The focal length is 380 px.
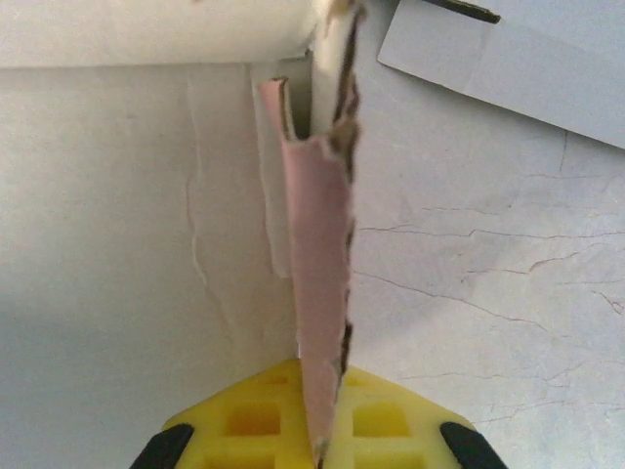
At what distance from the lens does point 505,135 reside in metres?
0.16

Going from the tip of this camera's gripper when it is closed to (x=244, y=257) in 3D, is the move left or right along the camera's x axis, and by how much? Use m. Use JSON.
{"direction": "left", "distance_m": 0.024}

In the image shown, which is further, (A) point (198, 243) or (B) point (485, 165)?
(B) point (485, 165)

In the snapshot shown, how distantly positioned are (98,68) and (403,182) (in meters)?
0.11

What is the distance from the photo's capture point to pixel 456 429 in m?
0.06

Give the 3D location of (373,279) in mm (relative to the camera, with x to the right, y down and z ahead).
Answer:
(25, 17, 147)

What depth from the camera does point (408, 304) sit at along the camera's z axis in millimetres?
151

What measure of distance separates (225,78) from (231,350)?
93mm

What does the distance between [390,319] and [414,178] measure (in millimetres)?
56

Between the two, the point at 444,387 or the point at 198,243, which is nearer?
the point at 198,243

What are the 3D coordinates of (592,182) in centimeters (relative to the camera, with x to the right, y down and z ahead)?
(13.0, -2.5, 17.4)

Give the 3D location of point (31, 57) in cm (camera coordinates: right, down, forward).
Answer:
(-8.3, -5.4, 11.4)

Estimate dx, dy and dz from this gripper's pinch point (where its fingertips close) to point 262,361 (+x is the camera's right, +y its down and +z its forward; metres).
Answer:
(-0.018, 0.010, 0.044)

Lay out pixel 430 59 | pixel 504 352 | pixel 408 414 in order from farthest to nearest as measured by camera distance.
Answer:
1. pixel 504 352
2. pixel 430 59
3. pixel 408 414

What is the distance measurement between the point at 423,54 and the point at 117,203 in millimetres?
120

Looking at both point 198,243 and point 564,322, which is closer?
point 198,243

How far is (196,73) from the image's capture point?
0.13 meters

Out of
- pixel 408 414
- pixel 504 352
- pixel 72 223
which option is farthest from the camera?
pixel 504 352

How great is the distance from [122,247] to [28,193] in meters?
0.03

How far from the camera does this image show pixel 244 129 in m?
0.13

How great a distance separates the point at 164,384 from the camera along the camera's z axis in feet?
0.42

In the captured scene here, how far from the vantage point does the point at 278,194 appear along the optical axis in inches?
5.32

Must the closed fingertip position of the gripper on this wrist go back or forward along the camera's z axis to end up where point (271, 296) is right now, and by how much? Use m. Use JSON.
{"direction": "forward", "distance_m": 0.044}

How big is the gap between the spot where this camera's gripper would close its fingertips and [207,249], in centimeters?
6.0

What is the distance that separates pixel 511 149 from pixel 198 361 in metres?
0.15

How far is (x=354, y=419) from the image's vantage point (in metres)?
0.07

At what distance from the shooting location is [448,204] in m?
0.15
